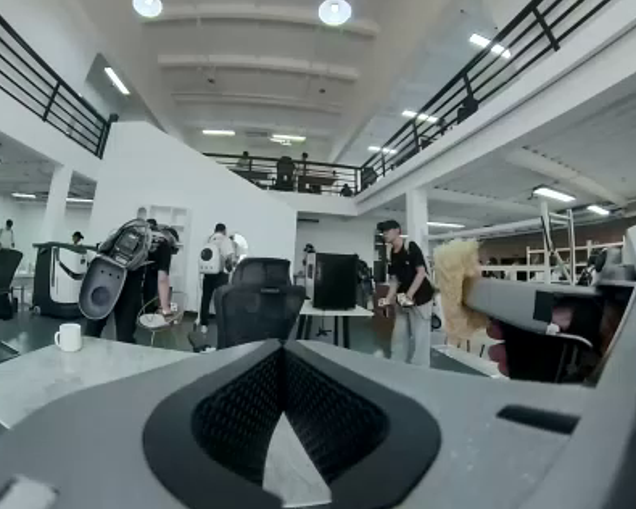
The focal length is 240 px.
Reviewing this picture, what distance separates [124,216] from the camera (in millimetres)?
3300

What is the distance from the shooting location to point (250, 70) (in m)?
4.608

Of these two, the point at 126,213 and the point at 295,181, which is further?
the point at 295,181

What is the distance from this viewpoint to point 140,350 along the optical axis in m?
0.832

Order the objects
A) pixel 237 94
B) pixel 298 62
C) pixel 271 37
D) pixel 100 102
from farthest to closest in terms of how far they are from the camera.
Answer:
pixel 237 94 > pixel 298 62 > pixel 271 37 > pixel 100 102

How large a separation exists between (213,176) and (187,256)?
1474 millimetres

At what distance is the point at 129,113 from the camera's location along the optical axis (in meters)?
4.021

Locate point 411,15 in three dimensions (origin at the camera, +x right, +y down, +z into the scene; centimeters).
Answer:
(189.7, -424.3, 308.0)

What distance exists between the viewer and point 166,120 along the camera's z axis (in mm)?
4996

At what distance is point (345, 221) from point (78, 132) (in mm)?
6013

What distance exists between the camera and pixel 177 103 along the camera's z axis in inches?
206.98

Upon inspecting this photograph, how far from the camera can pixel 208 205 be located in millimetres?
3758

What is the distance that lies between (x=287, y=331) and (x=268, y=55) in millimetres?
5880

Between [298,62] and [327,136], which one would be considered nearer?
[298,62]

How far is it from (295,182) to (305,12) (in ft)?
12.445

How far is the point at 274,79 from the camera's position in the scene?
4.999 metres

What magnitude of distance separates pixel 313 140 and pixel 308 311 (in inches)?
245.64

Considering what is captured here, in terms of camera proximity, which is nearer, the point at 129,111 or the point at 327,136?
the point at 129,111

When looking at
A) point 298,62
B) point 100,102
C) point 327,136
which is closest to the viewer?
point 100,102

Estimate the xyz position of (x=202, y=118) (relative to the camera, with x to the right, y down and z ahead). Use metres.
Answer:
(-3.396, -4.023, 5.939)

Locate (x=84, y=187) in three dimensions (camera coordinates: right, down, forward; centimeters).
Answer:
(-449.5, -117.1, 328.7)

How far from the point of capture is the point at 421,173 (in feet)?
11.589

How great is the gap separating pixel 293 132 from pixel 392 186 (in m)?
3.861
